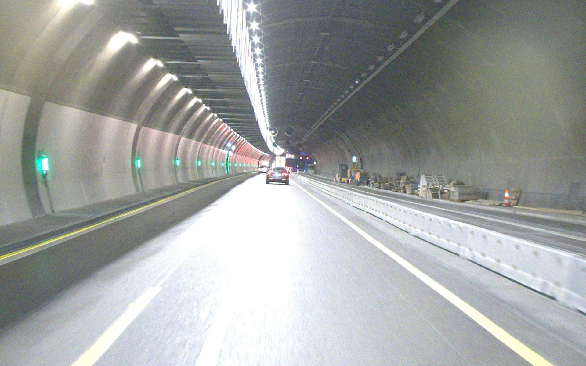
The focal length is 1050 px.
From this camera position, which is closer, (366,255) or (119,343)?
(119,343)

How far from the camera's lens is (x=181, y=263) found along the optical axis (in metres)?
15.6

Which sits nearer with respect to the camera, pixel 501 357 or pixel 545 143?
pixel 501 357

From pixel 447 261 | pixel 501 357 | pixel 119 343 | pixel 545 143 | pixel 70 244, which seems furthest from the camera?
pixel 545 143

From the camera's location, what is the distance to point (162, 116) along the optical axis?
164ft

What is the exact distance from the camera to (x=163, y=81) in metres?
42.7

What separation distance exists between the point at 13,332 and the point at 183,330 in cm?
150

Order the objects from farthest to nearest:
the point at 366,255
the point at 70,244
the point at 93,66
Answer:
the point at 93,66 > the point at 70,244 > the point at 366,255

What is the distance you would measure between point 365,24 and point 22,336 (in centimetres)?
4070

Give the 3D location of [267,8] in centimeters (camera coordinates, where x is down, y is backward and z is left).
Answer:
(-677, -4183, 96)

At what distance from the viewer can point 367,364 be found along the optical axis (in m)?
7.93

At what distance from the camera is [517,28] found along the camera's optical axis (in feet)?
115

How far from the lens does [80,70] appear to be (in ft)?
93.9

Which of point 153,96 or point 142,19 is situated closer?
point 142,19

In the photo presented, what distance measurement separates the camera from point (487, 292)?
489 inches

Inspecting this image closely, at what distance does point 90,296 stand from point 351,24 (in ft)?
127

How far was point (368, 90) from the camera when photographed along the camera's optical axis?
3119 inches

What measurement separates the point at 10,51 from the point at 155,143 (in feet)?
96.2

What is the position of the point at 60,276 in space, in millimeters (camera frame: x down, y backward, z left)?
(1293, -13984, 3079)

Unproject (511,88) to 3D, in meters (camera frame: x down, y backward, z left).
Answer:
(-3.70, -42.98, -9.08)

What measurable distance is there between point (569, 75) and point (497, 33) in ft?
12.8

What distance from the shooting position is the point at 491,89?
151ft

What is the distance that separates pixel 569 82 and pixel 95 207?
16295 millimetres
